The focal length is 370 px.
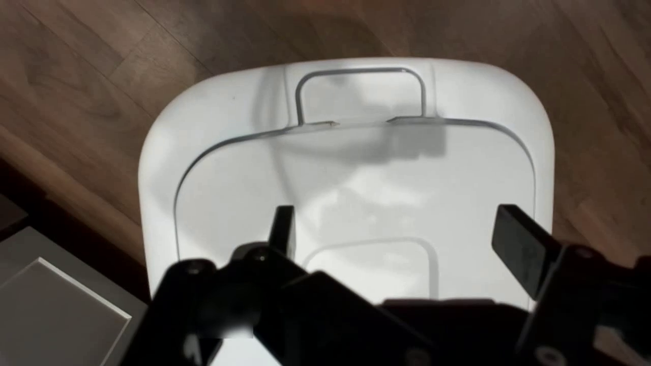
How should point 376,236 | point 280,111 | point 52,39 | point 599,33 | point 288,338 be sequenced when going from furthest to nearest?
point 599,33 > point 52,39 > point 376,236 > point 280,111 > point 288,338

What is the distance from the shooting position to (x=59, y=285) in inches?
24.45

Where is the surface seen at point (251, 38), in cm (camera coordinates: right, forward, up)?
(-16.0, 78.8, 30.7)

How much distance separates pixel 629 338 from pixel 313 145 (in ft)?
0.607

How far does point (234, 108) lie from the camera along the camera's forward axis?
0.243m

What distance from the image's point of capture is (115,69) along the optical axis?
0.756 meters

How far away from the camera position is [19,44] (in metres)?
0.719

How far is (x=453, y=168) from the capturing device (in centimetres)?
26.8

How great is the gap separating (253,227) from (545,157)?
22.9cm

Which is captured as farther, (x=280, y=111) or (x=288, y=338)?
(x=280, y=111)

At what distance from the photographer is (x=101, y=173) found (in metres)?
0.795

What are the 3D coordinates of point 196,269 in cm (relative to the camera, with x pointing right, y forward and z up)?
(-3.7, 10.6, -2.4)

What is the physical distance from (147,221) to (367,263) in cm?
15.6

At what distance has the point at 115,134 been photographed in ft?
2.569

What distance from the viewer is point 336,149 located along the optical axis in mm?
253

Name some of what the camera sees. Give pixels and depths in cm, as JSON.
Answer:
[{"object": "inner panel", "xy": [351, 188], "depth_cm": 25.9}]

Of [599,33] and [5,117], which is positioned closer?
[5,117]

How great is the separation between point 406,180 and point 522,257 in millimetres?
129
